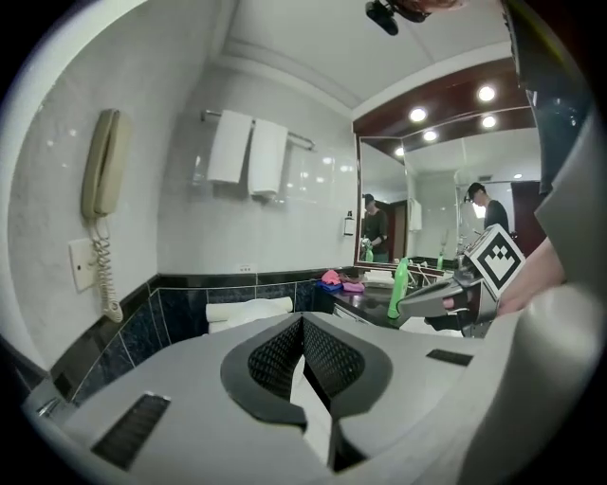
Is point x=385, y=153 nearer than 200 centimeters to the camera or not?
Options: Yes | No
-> Yes
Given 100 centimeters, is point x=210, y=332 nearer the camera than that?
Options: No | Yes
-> Yes
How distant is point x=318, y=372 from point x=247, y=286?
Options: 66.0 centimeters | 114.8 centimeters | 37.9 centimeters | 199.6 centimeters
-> 66.0 centimeters
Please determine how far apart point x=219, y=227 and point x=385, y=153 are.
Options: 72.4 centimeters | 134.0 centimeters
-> 134.0 centimeters
